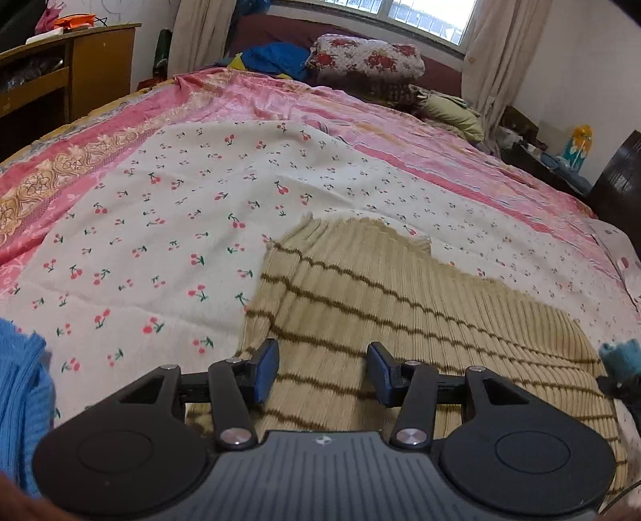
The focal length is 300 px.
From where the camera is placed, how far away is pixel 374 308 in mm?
197

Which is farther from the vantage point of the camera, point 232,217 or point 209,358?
point 232,217

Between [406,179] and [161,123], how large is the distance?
17.91 inches

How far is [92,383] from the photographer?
135 mm

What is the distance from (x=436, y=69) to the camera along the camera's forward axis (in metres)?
1.541

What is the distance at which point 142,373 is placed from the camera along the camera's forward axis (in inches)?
5.92

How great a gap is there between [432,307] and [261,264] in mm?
141

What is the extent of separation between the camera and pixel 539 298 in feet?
1.141

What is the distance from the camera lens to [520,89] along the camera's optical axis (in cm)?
156.2

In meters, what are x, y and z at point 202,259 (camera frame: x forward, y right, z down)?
(0.225, -0.096, -0.015)

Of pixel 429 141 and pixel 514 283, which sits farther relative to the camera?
pixel 429 141

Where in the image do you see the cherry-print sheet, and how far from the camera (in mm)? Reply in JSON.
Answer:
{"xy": [168, 225], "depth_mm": 247}

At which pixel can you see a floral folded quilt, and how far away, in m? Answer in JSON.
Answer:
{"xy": [365, 60], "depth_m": 1.216}

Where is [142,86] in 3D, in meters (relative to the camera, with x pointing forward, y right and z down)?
(1.387, -1.183, -1.257)

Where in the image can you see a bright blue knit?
(20, 385)

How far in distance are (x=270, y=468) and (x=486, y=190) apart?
70.3cm

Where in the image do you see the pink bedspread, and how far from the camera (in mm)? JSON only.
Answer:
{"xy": [248, 100], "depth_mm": 600}

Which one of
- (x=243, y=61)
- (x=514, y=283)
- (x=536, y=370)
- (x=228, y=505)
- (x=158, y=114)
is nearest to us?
(x=228, y=505)

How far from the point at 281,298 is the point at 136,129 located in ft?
1.499

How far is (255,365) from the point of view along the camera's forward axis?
106mm

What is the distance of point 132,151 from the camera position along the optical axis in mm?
330
